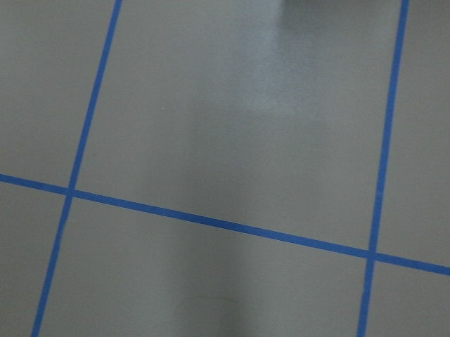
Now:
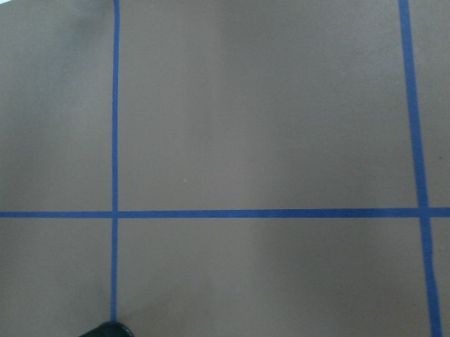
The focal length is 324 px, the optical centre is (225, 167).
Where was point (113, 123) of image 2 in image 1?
out of view
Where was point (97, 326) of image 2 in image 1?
out of view
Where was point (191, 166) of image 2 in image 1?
out of view
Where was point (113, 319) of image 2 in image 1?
out of view
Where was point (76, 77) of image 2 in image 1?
out of view
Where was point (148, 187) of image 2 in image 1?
out of view
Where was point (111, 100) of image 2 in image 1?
out of view
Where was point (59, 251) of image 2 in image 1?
out of view
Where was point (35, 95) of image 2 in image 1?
out of view
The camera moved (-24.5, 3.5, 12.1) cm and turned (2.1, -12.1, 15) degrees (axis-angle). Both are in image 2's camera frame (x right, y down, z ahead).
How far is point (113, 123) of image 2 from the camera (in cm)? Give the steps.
Match in image 1: out of view, so can't triangulate
Depth by eye ≈ 49.2 cm
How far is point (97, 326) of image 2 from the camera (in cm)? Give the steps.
Match in image 1: out of view, so can't triangulate
Depth by eye ≈ 46.2 cm
